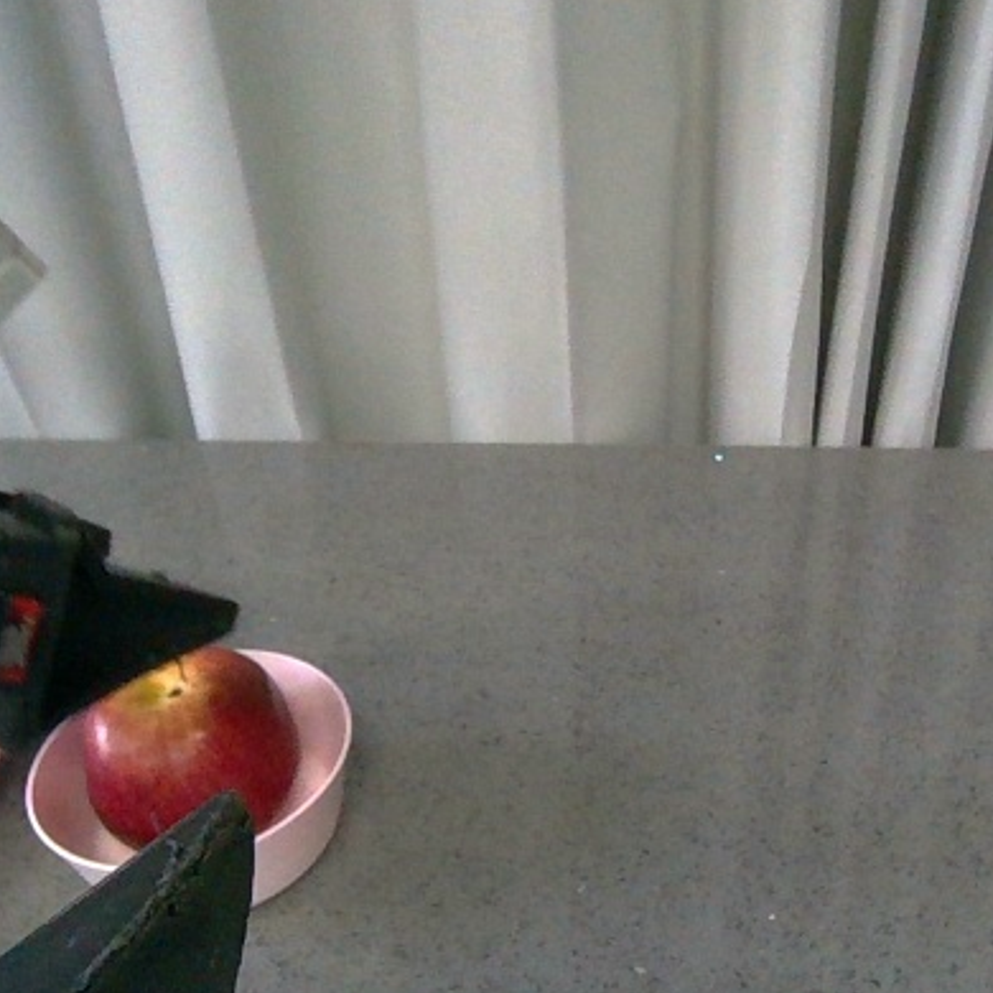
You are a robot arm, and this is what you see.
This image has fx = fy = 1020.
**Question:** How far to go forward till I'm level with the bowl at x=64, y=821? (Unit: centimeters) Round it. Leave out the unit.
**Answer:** 19

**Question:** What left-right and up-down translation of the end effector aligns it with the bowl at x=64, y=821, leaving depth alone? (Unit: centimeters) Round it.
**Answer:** 20 to the left and 18 down

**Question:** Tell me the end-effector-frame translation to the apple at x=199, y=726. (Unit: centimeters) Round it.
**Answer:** 14 to the left, 15 down and 21 forward

